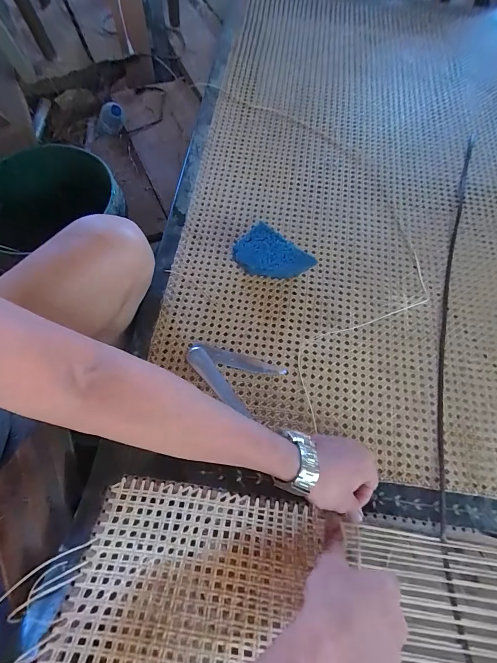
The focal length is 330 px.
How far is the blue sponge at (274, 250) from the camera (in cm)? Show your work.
Edge pixels: (240, 237), (297, 276)
Real size ≈ 11.3 cm
Apparent size = √((297 − 240)² + (276 − 237)²) = 69 px
Distance = focal length × real size ÷ apparent size = 330 × 11.3 ÷ 69 = 54.0 cm
